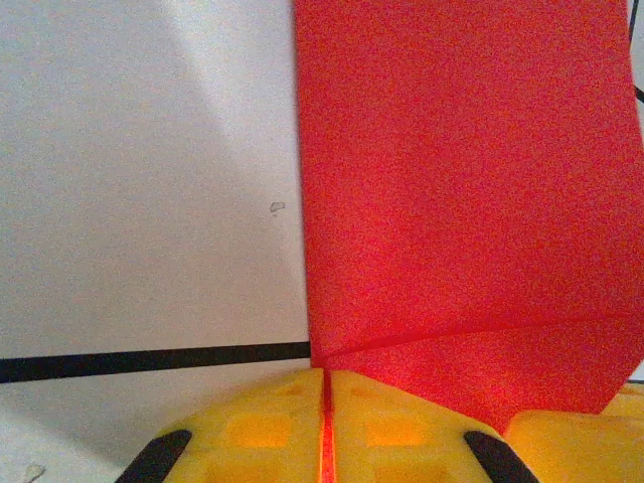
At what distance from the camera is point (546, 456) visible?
0.262 feet

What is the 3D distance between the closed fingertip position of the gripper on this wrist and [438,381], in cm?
3.4

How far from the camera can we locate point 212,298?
0.08 m

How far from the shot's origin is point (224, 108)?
2.93 inches

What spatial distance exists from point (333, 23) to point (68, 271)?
0.229ft

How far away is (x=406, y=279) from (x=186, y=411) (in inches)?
2.31

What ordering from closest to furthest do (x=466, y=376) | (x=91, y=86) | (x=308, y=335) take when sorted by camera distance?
1. (x=91, y=86)
2. (x=308, y=335)
3. (x=466, y=376)

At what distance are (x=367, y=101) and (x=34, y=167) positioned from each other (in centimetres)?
6.6

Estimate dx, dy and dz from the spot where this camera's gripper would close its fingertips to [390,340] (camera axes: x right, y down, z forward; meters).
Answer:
(0.016, -0.010, 0.007)

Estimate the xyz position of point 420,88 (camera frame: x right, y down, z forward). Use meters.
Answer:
(0.025, -0.039, 0.098)

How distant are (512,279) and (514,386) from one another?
0.03m

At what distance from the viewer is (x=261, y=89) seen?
7.8 cm

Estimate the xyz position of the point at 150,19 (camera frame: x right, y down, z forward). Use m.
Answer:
(-0.028, -0.037, 0.066)

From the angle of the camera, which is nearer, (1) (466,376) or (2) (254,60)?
(2) (254,60)

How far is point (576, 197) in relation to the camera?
13.7 centimetres

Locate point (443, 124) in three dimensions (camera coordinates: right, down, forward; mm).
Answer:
(32, -31, 104)

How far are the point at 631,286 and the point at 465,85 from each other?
0.355 feet

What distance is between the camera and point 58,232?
0.207 ft

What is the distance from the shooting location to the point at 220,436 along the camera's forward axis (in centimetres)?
6.3

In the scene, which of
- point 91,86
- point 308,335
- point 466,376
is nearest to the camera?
point 91,86

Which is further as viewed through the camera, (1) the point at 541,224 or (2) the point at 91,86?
(1) the point at 541,224

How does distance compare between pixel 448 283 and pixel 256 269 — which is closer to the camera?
pixel 256 269

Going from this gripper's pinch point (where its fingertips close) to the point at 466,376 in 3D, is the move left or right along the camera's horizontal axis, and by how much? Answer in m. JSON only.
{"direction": "right", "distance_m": 0.040}

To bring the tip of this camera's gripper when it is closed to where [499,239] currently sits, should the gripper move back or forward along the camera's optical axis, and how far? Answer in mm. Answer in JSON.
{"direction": "forward", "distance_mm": 26}

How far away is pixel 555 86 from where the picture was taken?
0.13 meters

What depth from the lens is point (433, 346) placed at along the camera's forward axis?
0.11m
